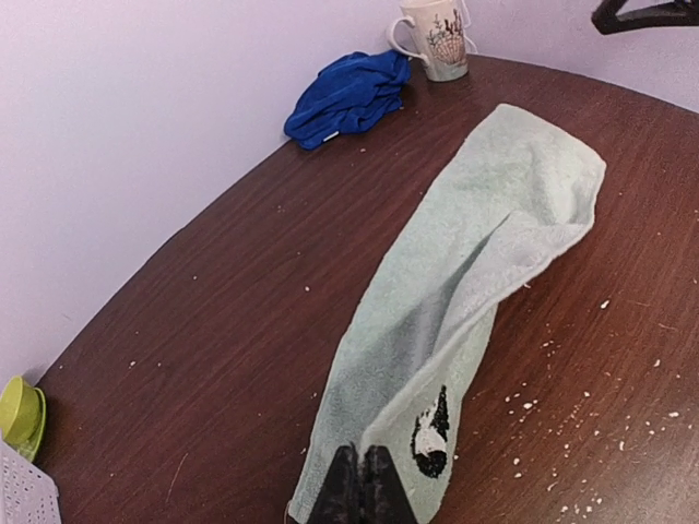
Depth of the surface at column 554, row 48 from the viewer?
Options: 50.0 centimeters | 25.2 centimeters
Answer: 50.0 centimeters
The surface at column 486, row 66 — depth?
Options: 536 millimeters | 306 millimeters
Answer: 536 millimeters
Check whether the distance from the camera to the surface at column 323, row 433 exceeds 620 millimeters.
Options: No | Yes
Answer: No
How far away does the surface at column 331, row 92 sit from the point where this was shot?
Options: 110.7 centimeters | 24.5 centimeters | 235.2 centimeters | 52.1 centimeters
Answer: 52.1 centimeters
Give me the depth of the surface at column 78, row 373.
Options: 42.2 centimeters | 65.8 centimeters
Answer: 42.2 centimeters
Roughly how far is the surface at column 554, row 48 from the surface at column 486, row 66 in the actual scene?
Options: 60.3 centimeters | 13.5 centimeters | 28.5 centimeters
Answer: 13.5 centimeters
